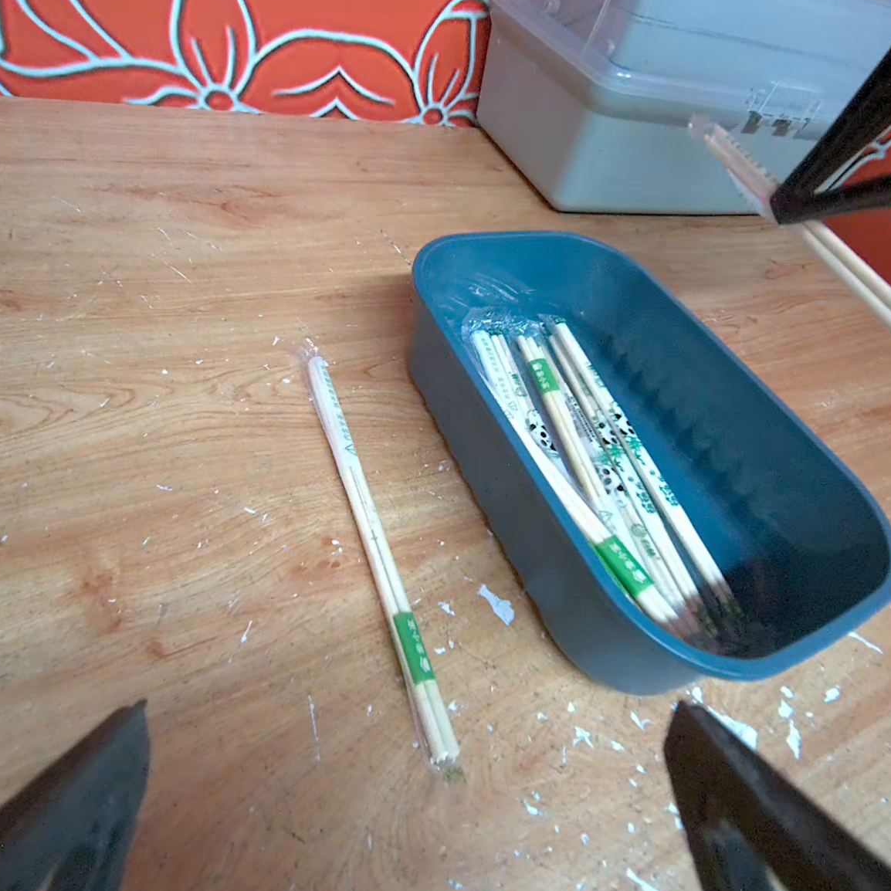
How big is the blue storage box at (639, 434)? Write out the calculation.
Real size ≈ 25.0 cm
Edges: (527, 232), (772, 674)
Size in pixels = √((772 - 527)² + (674 - 232)²) = 505 px
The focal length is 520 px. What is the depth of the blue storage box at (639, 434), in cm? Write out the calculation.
Depth = focal length · real size / size in pixels = 520 · 25.0 / 505 = 25.7 cm
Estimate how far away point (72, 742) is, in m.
0.174
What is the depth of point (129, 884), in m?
0.157
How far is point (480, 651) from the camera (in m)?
0.223
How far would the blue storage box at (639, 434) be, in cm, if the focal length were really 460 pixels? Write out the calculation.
Depth = focal length · real size / size in pixels = 460 · 25.0 / 505 = 22.8 cm
